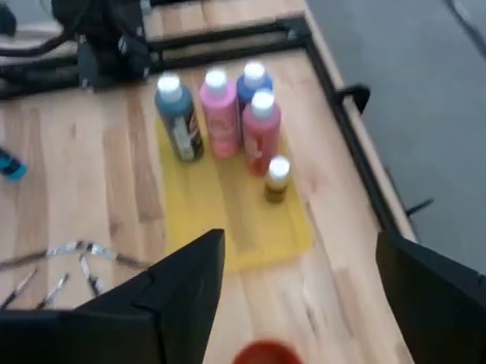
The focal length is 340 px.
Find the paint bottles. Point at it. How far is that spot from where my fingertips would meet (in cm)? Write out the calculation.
Where the fingertips would meet: at (303, 244), depth ≈ 10.9 cm
Paint bottles: at (217, 113), depth ≈ 45.2 cm
Ahead = object depth - fingertip depth = 45.2 - 10.9 = 34.3 cm
Right of the fingertips ≈ -8.2 cm
Down from the fingertips ≈ -11.8 cm
Total distance = √(ahead² + right² + down²) = √(34.3² + (-8.2)² + (-11.8)²) = 37.2 cm
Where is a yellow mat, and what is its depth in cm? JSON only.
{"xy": [250, 221], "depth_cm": 51.9}
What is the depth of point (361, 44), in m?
1.948
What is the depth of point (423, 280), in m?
0.079
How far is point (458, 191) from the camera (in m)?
1.584
